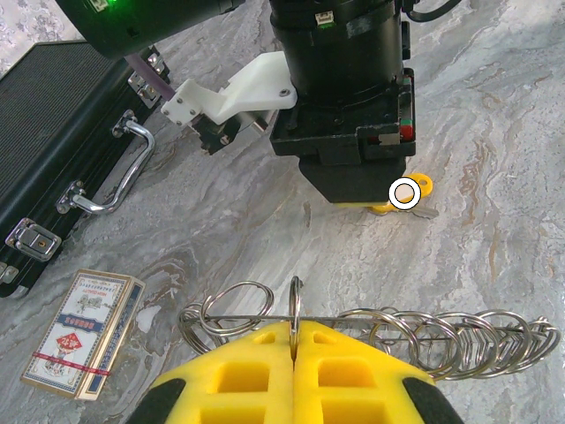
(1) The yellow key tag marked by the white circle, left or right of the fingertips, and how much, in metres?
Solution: Something like 0.083 m right.
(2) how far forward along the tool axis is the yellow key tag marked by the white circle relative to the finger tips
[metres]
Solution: Approximately 0.166 m.
